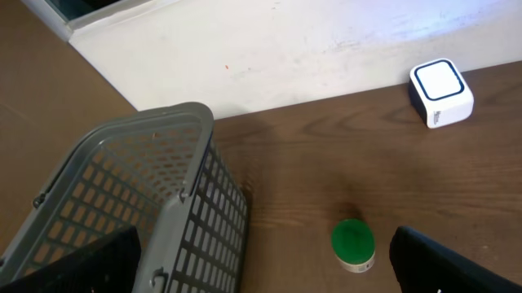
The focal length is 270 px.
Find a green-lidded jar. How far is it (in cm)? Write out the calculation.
Position in the image: (352, 236)
Edge pixels: (333, 245), (374, 245)
Size in the image = 374 - 333 = 41 px
True size ≈ 6.2 cm
Depth = focal length · true size / size in the image = 270 · 6.2 / 41 = 40.8 cm
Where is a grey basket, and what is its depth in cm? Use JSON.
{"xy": [142, 176], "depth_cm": 57.7}
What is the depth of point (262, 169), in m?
0.65
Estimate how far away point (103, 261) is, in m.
0.08
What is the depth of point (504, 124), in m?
0.51
